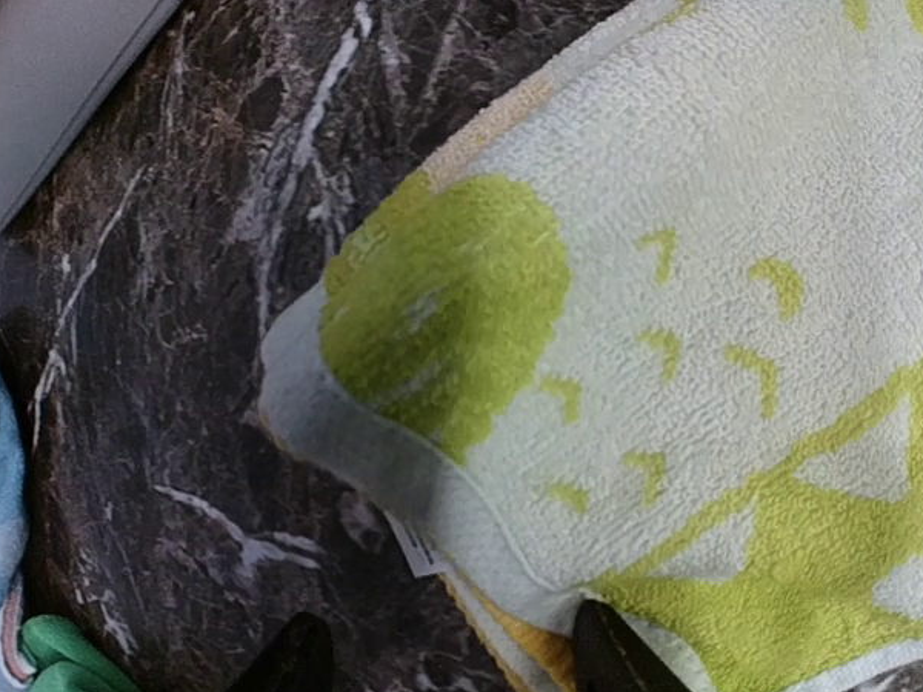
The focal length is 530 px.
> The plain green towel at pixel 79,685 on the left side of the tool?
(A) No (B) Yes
B
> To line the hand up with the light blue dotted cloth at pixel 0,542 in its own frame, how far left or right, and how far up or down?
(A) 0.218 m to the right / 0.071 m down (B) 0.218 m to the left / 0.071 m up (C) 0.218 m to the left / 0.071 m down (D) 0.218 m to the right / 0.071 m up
C
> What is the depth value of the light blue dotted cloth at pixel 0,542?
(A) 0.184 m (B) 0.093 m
A
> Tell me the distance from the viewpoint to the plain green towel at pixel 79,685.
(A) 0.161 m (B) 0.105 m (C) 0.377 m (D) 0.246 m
A
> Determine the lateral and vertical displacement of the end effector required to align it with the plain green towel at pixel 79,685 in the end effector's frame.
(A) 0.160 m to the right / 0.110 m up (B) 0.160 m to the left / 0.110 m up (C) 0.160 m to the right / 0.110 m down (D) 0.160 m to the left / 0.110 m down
D
